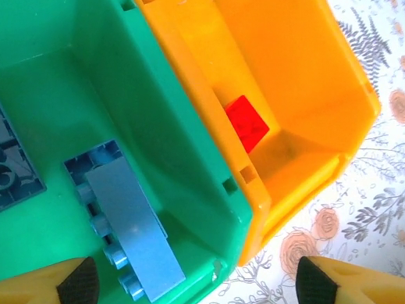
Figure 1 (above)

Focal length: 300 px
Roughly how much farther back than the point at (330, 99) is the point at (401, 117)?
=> 4.8 inches
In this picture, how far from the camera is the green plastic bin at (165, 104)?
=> 5.1 inches
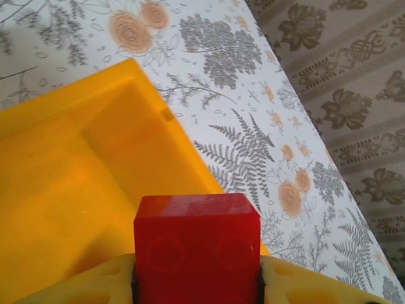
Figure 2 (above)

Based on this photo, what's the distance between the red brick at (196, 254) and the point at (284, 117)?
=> 13.4 inches
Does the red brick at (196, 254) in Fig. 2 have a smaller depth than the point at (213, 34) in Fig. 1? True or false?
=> True
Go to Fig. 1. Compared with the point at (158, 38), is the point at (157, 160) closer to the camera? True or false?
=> False
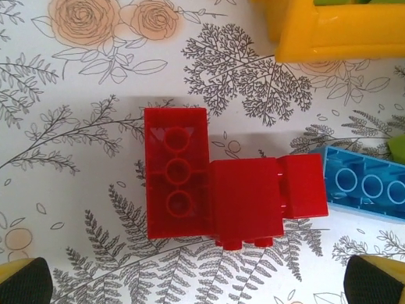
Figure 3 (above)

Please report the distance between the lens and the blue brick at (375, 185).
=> 6.8 inches
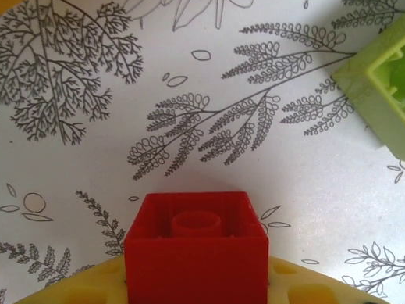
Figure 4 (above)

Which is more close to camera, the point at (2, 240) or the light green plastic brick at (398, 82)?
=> The light green plastic brick at (398, 82)
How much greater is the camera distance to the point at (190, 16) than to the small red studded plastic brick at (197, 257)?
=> 1.0 inches
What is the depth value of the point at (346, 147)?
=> 3.7 inches
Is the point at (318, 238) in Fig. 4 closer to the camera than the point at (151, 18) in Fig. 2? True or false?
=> True
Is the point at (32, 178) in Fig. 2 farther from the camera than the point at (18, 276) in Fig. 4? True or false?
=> True
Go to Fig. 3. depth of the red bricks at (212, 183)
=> 5.7 inches
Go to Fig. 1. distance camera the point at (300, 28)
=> 8.4 inches
